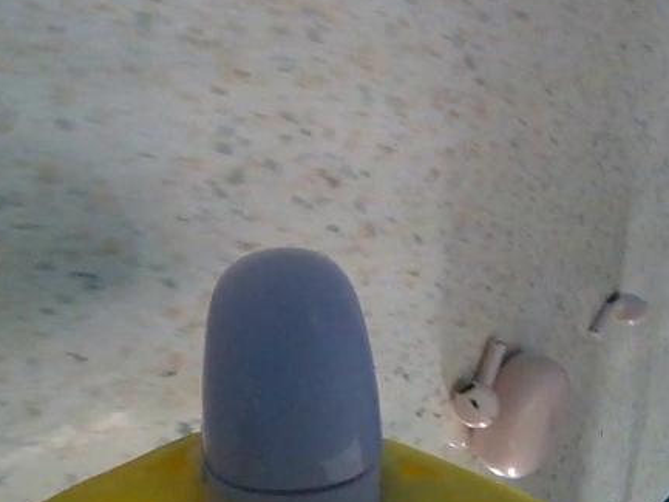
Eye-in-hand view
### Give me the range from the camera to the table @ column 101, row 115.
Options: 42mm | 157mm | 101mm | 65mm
101mm

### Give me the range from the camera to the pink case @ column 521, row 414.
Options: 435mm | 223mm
223mm

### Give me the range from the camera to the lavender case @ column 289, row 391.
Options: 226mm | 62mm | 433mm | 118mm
62mm

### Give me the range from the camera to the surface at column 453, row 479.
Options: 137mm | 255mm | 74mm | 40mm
74mm

